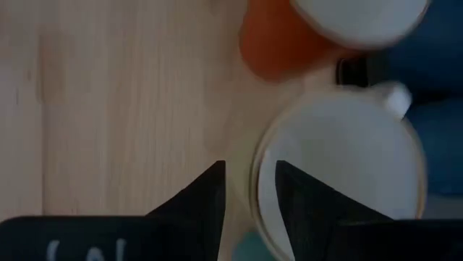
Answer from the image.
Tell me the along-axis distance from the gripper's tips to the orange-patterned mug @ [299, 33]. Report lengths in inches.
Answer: I'd say 1.9 in.
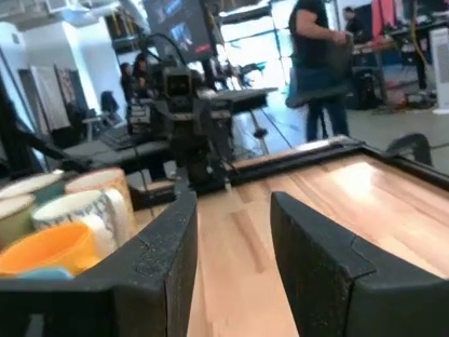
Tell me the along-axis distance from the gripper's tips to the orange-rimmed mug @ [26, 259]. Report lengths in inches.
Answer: I'd say 7.2 in.
